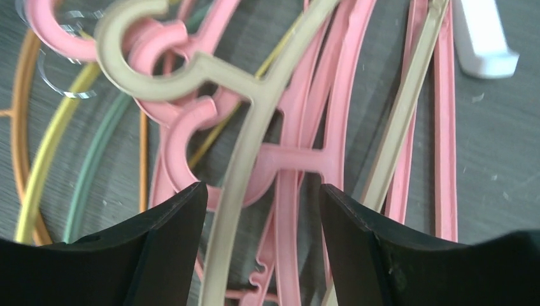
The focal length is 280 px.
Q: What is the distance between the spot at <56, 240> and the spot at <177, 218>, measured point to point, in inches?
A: 8 inches
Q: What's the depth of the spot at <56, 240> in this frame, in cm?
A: 23 centimetres
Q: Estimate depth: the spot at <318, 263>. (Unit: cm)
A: 22 centimetres
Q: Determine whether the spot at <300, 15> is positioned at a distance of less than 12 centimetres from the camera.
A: no
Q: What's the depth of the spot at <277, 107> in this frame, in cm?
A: 21 centimetres
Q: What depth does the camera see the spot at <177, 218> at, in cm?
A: 10 centimetres
